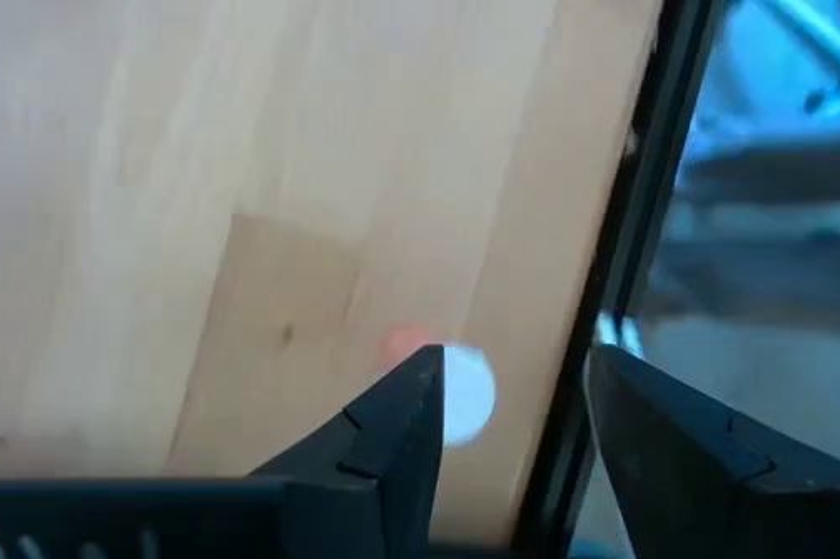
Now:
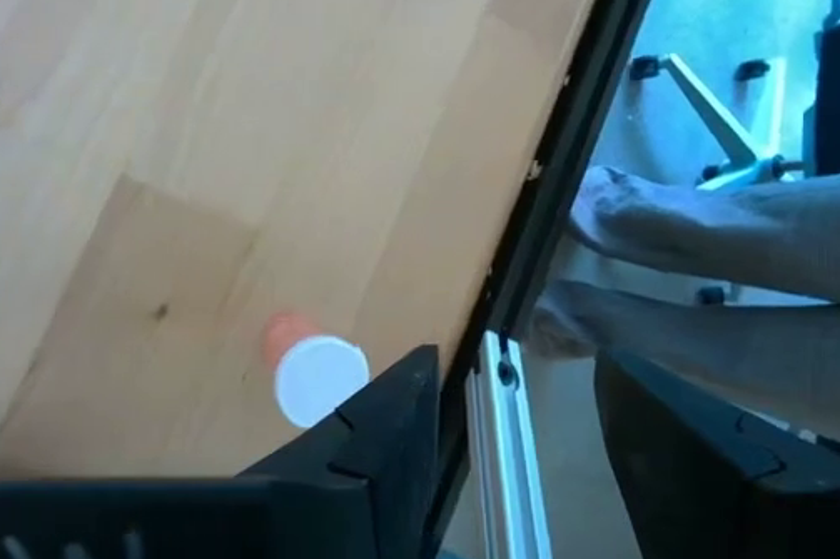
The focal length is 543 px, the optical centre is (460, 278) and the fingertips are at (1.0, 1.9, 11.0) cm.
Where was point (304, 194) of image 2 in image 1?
[404, 205]
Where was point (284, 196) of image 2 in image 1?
[385, 209]
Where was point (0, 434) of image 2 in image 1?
[171, 456]
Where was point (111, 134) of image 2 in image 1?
[222, 175]
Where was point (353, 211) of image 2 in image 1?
[452, 214]
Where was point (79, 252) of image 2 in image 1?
[211, 289]
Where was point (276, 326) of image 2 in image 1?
[393, 337]
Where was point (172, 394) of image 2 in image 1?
[307, 410]
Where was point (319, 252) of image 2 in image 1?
[426, 260]
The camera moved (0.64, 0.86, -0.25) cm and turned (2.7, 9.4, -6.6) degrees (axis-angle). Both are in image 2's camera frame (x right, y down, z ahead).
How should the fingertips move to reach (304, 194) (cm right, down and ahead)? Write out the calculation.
Match in image 1: (404, 205)
Lens distortion: small
With the camera's turn undone = (404, 205) rotated by (-2.7, -9.4, 6.6) degrees = (320, 218)
Shift in y = 218 − 194 = 24 px
Pixels from centre = 218 − 278 = -60 px
Depth = (focal length × move down − pixels from centre × move ahead) ÷ shift = (543 × 0.86 − (-60) × (-0.25)) ÷ 24 = (466.98 − 15) ÷ 24 = 451.98 ÷ 24 = 18.8 cm
Right of the camera = (x − centre x) × depth ÷ focal length = (304 − 460) × 18.8 ÷ 543 = -5.4 cm
Down from the camera = (y − centre y) × depth ÷ focal length = (194 − 278) × 18.8 ÷ 543 = -2.9 cm
From the fingertips = (right, down, depth) − fingertips = (-5.4, -2.9, 18.8) − (1.0, 1.9, 11.0) = (-6.4, -4.8, 7.8) cm
Between the fingers? no
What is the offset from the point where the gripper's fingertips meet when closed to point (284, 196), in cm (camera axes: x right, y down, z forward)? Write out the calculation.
Match in image 1: (385, 209)
Lens distortion: small
With the camera's turn undone = (385, 209) rotated by (-2.7, -9.4, 6.6) degrees = (299, 219)
Shift in y = 219 − 196 = 23 px
Pixels from centre = 219 − 278 = -59 px
Depth = (focal length × move down − pixels from centre × move ahead) ÷ shift = (543 × 0.86 − (-59) × (-0.25)) ÷ 23 = (466.98 − 14.75) ÷ 23 = 452.23 ÷ 23 = 19.7 cm
Right of the camera = (x − centre x) × depth ÷ focal length = (284 − 460) × 19.7 ÷ 543 = -6.4 cm
Down from the camera = (y − centre y) × depth ÷ focal length = (196 − 278) × 19.7 ÷ 543 = -3.0 cm
From the fingertips = (right, down, depth) − fingertips = (-6.4, -3.0, 19.7) − (1.0, 1.9, 11.0) = (-7.4, -4.9, 8.7) cm
Between the fingers? no
